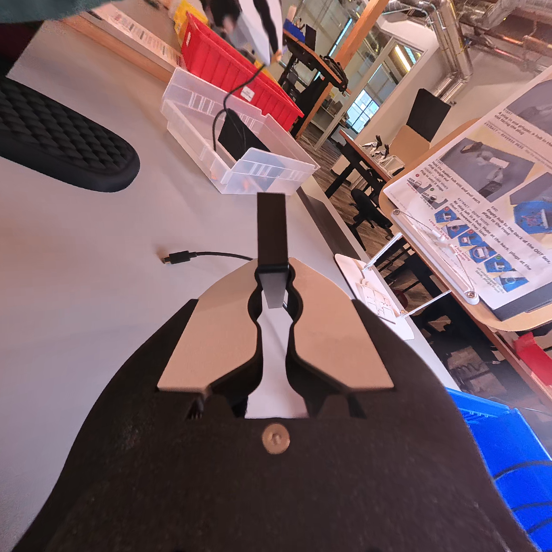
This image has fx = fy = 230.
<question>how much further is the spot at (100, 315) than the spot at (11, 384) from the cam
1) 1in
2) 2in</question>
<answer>2)</answer>
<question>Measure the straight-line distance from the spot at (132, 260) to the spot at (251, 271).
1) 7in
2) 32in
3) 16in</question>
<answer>1)</answer>
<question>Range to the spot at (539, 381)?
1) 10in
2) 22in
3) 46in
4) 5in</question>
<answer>3)</answer>
